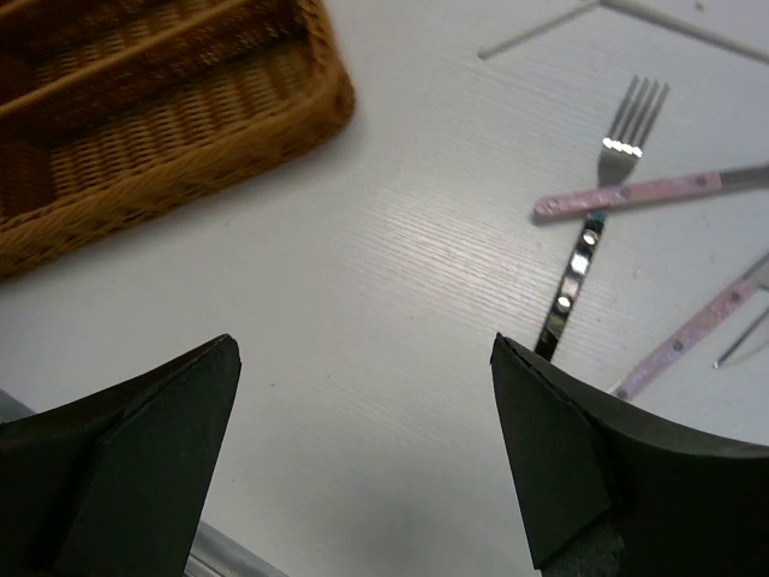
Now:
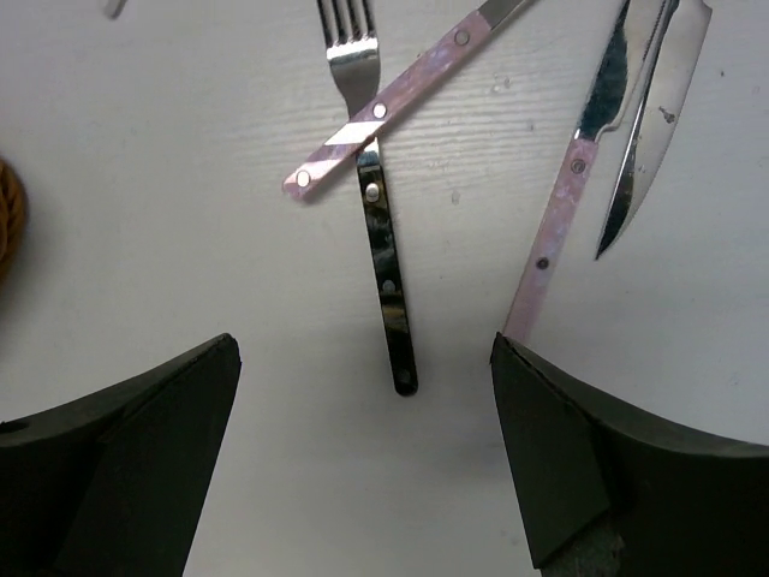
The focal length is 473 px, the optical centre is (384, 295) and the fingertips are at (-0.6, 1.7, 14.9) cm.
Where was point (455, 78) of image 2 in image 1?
[680, 203]
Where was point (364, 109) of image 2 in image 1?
[613, 186]
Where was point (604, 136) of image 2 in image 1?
[758, 291]
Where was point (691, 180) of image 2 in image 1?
out of view
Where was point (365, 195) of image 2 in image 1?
[585, 237]
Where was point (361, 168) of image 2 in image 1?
[589, 221]
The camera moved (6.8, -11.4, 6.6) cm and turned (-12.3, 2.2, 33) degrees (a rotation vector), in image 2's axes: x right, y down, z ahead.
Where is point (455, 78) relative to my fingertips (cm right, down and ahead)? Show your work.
Same point in image 1: (680, 203)
Lens distortion: small
With the camera's turn undone = (680, 203) rotated by (12.3, -2.2, -33) degrees = (551, -60)
Disparity in y = -60 − 78 = -138 px
Pixels from centre = -60 − 295 = -355 px
Depth = (focal length × move down − pixels from centre × move ahead) / disparity = (473 × (-11.4) − (-355) × 6.6) / (-138) = (-5392.2 − (-2343)) / (-138) = -3049.2 / (-138) = 22.1 cm
Right of the camera = (x − centre x) × depth / focal length = (455 − 384) × 22.1 / 473 = 3.3 cm
Down from the camera = (y − centre y) × depth / focal length = (78 − 295) × 22.1 / 473 = -10.1 cm
From the fingertips = (right, down, depth) − fingertips = (3.3, -10.1, 22.1) − (-0.6, 1.7, 14.9) = (3.9, -11.8, 7.2) cm
Is that point where the fingertips would close? no
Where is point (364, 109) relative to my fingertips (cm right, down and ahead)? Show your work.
Same point in image 1: (613, 186)
Lens distortion: small
With the camera's turn undone = (613, 186) rotated by (12.3, -2.2, -33) degrees = (480, -37)
Disparity in y = -37 − 109 = -146 px
Pixels from centre = -37 − 295 = -332 px
Depth = (focal length × move down − pixels from centre × move ahead) / disparity = (473 × (-11.4) − (-332) × 6.6) / (-146) = (-5392.2 − (-2191.2)) / (-146) = -3201 / (-146) = 21.9 cm
Right of the camera = (x − centre x) × depth / focal length = (364 − 384) × 21.9 / 473 = -0.9 cm
Down from the camera = (y − centre y) × depth / focal length = (109 − 295) × 21.9 / 473 = -8.6 cm
From the fingertips = (right, down, depth) − fingertips = (-0.9, -8.6, 21.9) − (-0.6, 1.7, 14.9) = (-0.3, -10.3, 7.0) cm
Is that point where the fingertips would close? no
